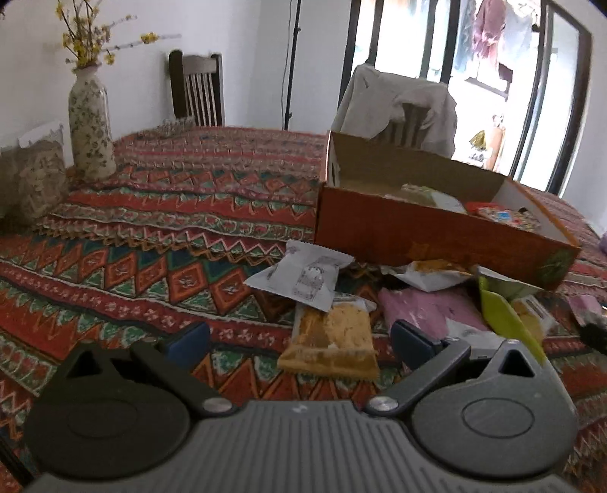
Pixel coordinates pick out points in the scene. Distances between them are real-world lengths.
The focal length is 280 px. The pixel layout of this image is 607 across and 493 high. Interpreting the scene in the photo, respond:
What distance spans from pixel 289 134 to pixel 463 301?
1.823 feet

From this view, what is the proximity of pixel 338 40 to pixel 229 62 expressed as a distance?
84.9 cm

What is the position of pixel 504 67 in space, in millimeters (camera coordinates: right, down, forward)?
(2553, -2332, 2278)

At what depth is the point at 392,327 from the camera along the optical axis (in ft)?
0.435

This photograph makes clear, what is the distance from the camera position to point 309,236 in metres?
0.288

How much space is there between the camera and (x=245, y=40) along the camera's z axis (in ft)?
4.132

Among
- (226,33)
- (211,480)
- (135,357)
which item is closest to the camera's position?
(211,480)

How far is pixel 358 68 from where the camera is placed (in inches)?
39.93

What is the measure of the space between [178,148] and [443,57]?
2048mm

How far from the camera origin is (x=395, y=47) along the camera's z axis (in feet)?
5.162

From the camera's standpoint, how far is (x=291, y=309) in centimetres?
20.8

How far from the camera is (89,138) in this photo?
1.036 feet

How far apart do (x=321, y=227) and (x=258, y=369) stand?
5.13 inches

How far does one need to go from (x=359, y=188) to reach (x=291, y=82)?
1.451 metres

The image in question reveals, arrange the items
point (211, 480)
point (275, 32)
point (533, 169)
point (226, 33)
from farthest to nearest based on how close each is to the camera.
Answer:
point (533, 169), point (275, 32), point (226, 33), point (211, 480)

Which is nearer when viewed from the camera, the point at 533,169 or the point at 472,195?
the point at 472,195

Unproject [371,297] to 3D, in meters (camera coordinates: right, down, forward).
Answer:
(0.057, 0.037, 0.225)

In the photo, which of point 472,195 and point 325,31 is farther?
point 325,31

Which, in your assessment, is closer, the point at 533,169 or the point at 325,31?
the point at 325,31

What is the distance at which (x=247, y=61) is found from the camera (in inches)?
55.09

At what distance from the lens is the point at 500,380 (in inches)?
2.30

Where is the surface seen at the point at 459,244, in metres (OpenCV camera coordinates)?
(0.145, -0.007, 0.232)

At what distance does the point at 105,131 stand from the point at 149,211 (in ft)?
0.636
